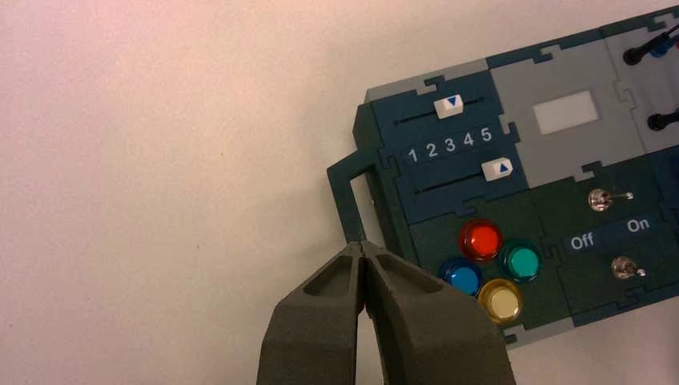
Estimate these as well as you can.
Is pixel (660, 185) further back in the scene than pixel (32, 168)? No.
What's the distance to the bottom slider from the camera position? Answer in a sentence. I'd say 9.9 inches.
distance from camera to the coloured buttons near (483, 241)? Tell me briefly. About 9.9 inches.
